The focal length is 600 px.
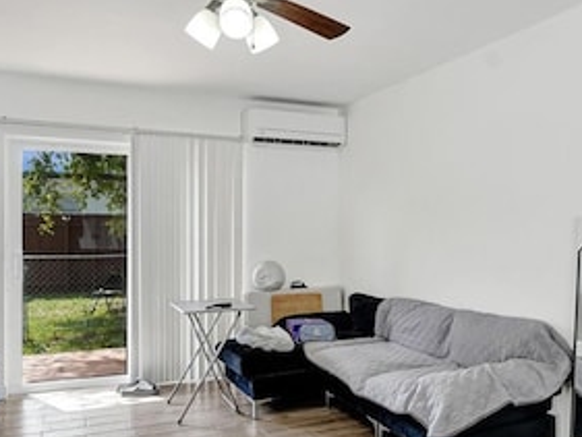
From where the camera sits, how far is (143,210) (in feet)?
16.9

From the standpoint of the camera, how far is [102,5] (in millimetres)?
3264

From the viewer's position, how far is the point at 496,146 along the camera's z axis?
3699mm

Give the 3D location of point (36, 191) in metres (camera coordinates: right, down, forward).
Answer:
(-2.03, -0.22, 5.10)

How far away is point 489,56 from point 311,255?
104 inches

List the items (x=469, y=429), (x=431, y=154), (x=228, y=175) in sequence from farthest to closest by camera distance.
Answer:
(x=228, y=175)
(x=431, y=154)
(x=469, y=429)

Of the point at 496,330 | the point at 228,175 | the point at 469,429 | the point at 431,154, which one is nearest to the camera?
the point at 469,429

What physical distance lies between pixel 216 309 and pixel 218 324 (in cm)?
107

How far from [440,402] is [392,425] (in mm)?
515

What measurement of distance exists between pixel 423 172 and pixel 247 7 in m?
2.59

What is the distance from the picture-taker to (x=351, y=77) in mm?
4668

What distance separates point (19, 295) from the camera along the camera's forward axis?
16.5 feet

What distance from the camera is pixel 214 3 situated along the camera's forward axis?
2436 millimetres

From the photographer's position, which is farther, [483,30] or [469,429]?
[483,30]

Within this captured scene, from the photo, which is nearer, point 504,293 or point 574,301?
point 574,301

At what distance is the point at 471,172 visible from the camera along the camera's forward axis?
12.9ft

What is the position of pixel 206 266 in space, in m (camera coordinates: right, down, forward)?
(-0.71, 0.41, 5.36)

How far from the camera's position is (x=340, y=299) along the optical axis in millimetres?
5538

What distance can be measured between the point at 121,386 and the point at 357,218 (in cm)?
243

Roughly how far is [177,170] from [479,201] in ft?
8.67

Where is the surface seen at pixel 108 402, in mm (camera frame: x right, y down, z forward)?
(-1322, 1365, 4660)

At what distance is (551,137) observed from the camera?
324cm
